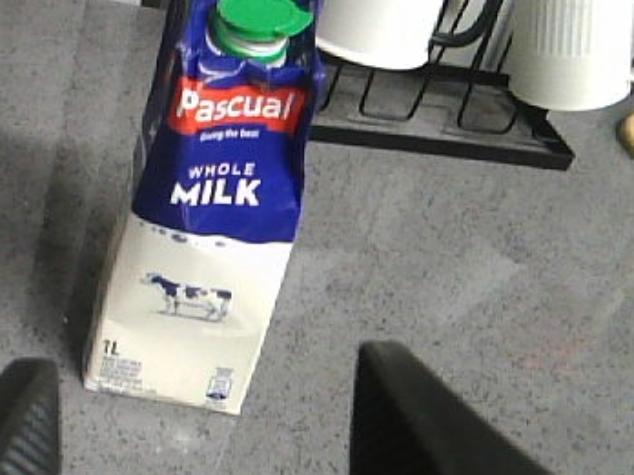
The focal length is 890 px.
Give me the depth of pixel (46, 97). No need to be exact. 59 cm
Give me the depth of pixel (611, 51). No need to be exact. 63 cm
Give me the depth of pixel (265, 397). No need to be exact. 44 cm
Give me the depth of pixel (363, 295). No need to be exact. 52 cm
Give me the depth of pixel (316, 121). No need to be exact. 66 cm
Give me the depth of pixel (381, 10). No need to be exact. 57 cm
